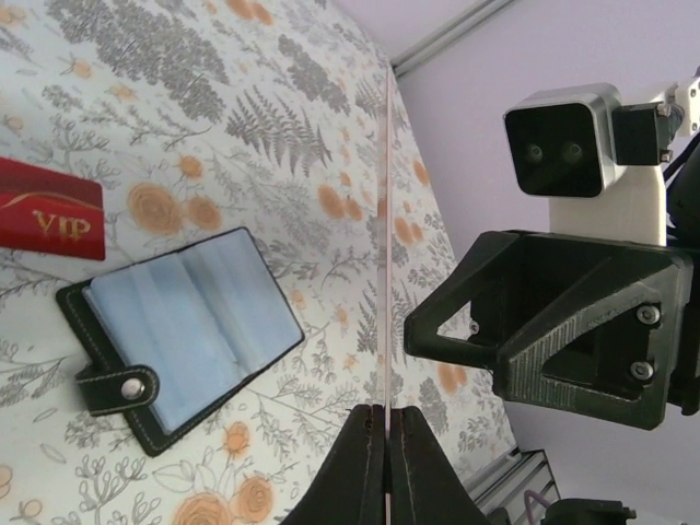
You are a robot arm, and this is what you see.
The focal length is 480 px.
Can you estimate how far the spot at pixel [459, 445] is from the spot at pixel [517, 219] in centimeters? No need to be exact.
39 cm

Point to the card holder.
[181, 334]

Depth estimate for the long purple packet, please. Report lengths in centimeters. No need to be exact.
not found

